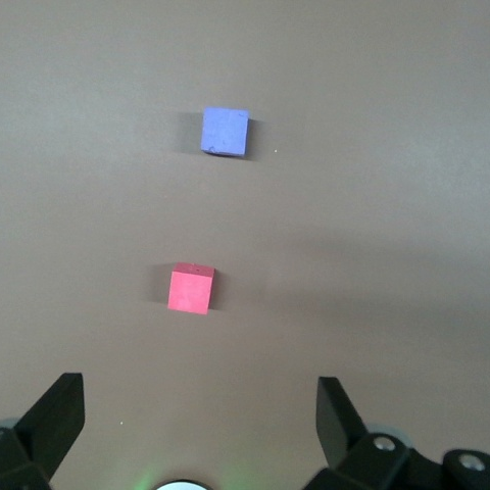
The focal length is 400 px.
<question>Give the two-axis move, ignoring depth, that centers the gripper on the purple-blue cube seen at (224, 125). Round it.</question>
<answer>1 centimeter right, 20 centimeters up</answer>
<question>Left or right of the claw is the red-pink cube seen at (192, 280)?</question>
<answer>Left</answer>
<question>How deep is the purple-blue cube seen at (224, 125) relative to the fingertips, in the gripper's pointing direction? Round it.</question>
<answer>About 40 centimeters</answer>
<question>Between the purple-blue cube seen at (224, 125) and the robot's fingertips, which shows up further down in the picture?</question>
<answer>The robot's fingertips</answer>
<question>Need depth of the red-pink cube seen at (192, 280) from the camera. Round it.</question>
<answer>About 59 centimeters</answer>
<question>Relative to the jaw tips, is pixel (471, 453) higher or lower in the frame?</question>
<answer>Lower</answer>
